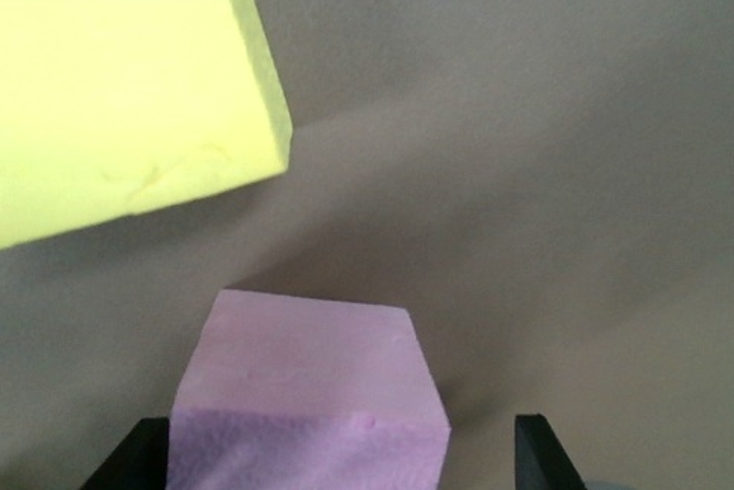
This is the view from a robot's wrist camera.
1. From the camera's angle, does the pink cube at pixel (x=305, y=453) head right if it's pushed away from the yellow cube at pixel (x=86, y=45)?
Yes
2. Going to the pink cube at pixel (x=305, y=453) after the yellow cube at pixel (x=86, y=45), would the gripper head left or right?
Right
